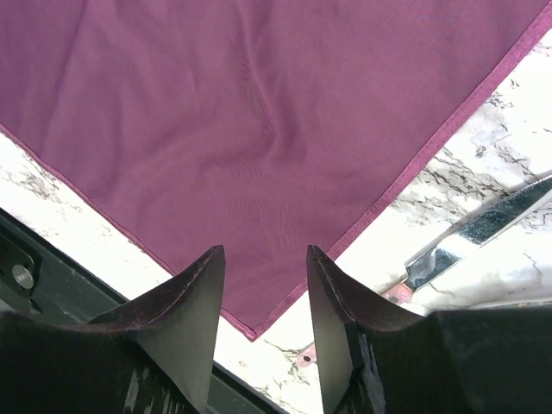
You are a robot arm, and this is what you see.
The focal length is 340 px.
pixel column 360, row 238 camera range - 227 mm
pixel column 505, row 304 camera range - 205 mm
pixel column 47, row 209 camera range - 330 mm
